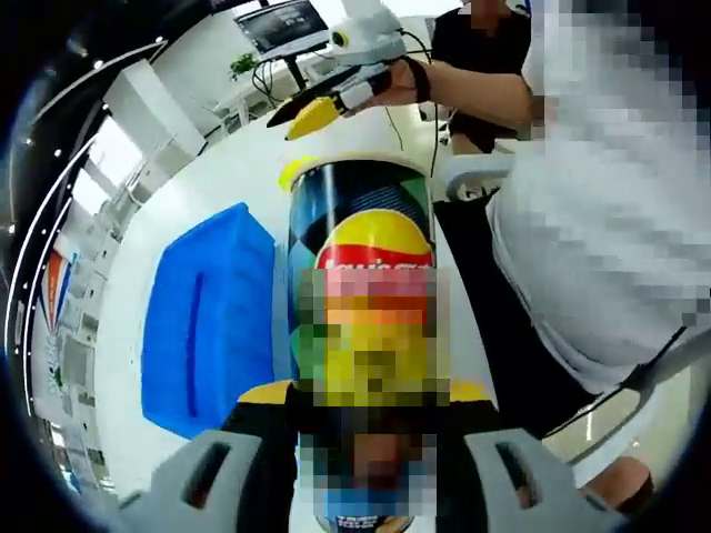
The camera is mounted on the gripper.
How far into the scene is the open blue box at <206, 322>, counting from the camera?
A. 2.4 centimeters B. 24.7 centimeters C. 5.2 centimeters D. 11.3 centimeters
B
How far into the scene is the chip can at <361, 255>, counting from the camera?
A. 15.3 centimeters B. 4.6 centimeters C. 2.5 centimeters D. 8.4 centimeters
D
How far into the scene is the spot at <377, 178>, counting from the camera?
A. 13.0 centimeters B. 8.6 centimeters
B
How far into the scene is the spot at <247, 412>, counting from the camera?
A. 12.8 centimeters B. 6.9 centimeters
B
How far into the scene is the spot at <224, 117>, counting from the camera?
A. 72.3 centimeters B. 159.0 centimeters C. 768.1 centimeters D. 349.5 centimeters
B
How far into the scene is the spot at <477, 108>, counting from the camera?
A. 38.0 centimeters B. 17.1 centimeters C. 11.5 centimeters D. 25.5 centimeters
D
